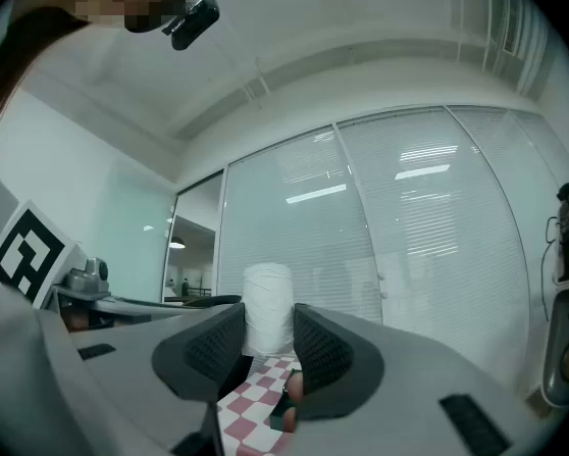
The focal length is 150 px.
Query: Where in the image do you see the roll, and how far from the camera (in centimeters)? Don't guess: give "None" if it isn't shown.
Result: 268,310, 10 cm
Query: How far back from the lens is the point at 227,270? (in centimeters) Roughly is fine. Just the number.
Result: 107
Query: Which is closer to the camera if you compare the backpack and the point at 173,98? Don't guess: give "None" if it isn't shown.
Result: None
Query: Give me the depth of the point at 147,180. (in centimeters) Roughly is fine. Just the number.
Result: 136
